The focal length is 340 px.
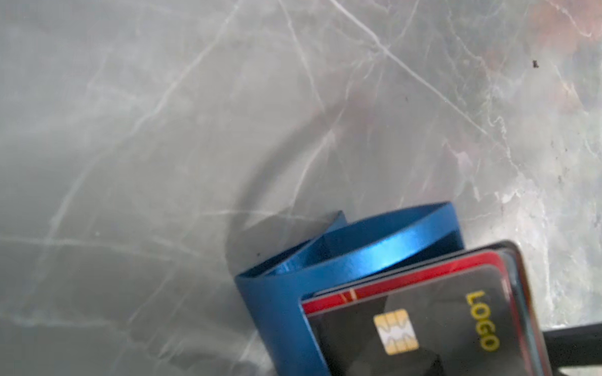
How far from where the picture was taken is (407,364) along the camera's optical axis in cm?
7.3

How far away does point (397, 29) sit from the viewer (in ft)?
0.459

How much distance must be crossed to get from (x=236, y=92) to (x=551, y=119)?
0.681 ft

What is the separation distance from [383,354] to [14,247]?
8.1 cm

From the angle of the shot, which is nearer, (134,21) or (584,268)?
(134,21)

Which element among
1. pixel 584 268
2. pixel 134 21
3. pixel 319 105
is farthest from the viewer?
pixel 584 268

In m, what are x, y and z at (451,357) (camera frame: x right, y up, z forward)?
(0.034, -0.036, 0.070)

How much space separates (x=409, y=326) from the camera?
7.2 cm

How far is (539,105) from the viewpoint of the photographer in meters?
0.200

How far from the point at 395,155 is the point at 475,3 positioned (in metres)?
0.098

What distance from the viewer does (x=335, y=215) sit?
0.115 meters

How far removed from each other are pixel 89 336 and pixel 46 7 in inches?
2.67

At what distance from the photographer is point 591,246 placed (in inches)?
8.98

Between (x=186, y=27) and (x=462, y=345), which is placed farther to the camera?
(x=186, y=27)

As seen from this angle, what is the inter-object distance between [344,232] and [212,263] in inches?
1.65

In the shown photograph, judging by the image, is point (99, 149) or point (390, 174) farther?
point (390, 174)

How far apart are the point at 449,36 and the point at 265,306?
141 millimetres

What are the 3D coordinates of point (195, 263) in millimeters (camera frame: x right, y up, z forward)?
(-27, -19, 91)

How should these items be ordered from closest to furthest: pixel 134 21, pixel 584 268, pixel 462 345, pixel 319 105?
pixel 462 345
pixel 134 21
pixel 319 105
pixel 584 268

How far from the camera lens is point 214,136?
98mm

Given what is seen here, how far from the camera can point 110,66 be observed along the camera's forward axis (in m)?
0.088

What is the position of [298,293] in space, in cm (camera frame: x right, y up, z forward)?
(0.0, -2.4, 7.9)

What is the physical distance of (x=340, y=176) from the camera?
0.387 ft
